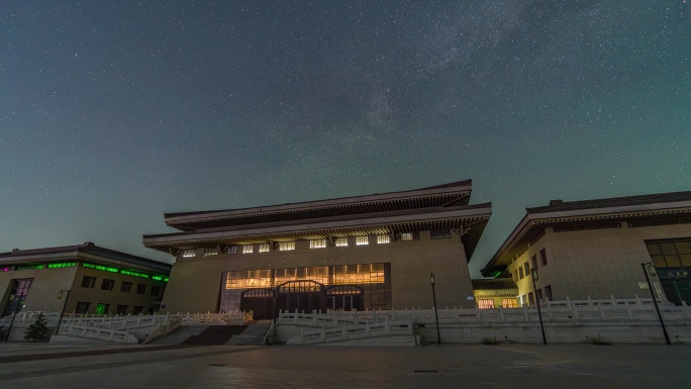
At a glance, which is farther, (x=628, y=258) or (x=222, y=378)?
(x=628, y=258)

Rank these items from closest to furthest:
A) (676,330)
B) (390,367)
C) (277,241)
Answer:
1. (390,367)
2. (676,330)
3. (277,241)

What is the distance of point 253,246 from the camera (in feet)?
127

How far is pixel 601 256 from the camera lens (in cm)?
2917

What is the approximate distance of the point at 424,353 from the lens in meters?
14.3

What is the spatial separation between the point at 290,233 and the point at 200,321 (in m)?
11.9

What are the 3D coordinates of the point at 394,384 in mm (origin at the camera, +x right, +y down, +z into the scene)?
(951, 3684, 6484)

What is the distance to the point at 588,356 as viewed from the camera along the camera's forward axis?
12.0 metres

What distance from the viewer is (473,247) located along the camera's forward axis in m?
42.1

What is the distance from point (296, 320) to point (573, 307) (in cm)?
1813

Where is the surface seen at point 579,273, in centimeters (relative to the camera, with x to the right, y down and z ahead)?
(2043, 688, 2920)

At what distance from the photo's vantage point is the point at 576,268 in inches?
1157

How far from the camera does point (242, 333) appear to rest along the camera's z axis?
2445cm

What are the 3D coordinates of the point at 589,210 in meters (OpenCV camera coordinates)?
(21.57, 1.43, 29.55)

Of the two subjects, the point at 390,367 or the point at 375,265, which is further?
the point at 375,265

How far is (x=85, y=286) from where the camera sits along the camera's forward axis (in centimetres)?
4162

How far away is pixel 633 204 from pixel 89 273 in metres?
59.6

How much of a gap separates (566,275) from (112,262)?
5293 cm

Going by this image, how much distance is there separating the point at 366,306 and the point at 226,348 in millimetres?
16240

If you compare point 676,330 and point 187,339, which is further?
point 187,339

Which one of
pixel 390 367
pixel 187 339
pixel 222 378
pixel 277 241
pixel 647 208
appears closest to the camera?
pixel 222 378

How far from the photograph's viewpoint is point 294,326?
2370cm

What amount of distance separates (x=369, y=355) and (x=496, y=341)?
11.3m
